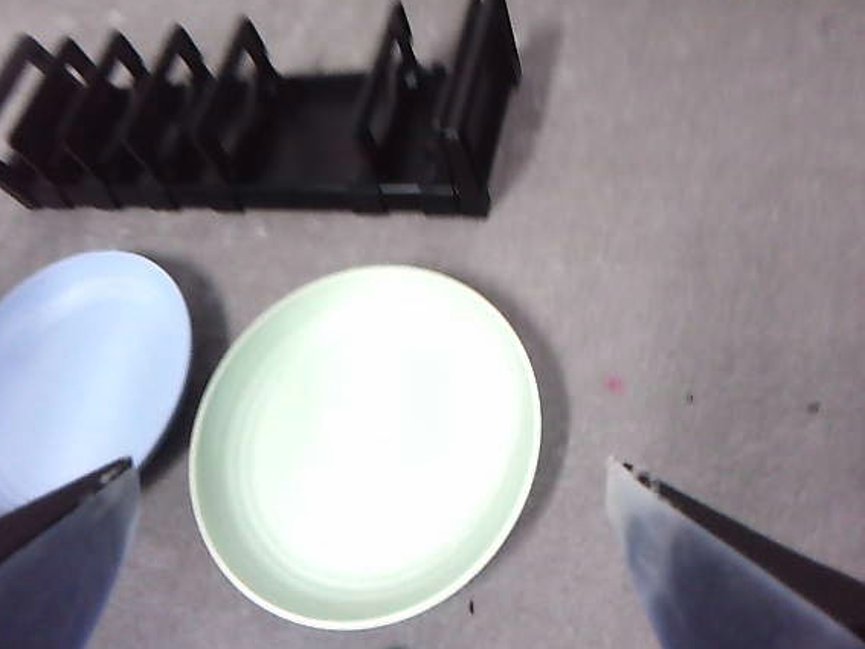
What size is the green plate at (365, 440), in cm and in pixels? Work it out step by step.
Physical size: about 20.0 cm
Edge pixels: (364, 267), (364, 628)
Size in pixels = 628 - 267 = 361 px
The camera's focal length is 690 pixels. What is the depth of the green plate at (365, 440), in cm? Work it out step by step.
Distance from the camera = focal length * physical size / size in pixels = 690 * 20.0 / 361 = 38.2 cm
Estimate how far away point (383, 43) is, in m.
0.421
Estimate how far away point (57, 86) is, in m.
0.547
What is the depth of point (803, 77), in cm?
39.1
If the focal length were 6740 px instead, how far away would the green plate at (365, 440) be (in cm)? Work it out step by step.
Distance from the camera = focal length * physical size / size in pixels = 6740 * 20.0 / 361 = 373.4 cm
